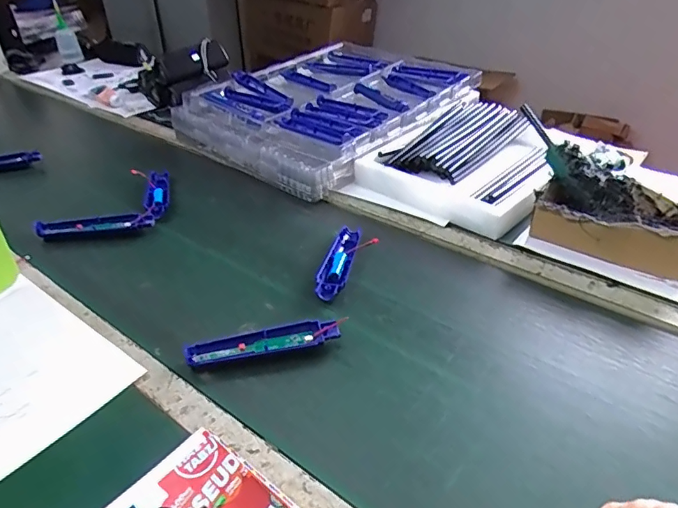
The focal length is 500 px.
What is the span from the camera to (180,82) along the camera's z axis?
130.2cm

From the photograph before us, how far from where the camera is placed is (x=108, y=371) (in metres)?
0.544

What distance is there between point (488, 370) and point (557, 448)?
0.334ft

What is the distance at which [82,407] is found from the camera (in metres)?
0.513

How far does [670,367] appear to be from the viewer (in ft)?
1.840

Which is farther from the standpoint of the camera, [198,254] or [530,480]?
[198,254]

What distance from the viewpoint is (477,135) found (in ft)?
3.250

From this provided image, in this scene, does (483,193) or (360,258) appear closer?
(360,258)

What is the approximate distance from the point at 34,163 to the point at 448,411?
103.7 centimetres

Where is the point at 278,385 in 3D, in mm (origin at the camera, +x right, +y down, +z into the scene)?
(-67, 146, 553)

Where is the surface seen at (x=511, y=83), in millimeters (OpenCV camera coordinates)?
(816, -806, 2373)

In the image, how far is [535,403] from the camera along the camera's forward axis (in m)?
0.517

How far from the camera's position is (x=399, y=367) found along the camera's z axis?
0.560 m

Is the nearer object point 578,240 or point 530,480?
point 530,480

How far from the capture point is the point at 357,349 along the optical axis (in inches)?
22.88

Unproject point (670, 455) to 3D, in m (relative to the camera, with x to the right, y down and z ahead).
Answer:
(0.318, 0.193, 0.481)

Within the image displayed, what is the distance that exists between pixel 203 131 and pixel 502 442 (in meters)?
0.832

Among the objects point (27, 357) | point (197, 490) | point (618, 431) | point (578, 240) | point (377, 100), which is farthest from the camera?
point (377, 100)

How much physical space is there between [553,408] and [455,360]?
0.360 feet

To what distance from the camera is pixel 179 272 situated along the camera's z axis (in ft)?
2.303

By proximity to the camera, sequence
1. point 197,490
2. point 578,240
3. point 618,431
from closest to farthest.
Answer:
point 197,490 < point 618,431 < point 578,240

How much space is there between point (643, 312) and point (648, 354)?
7.3 centimetres

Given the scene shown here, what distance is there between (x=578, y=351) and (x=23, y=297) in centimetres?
70.5
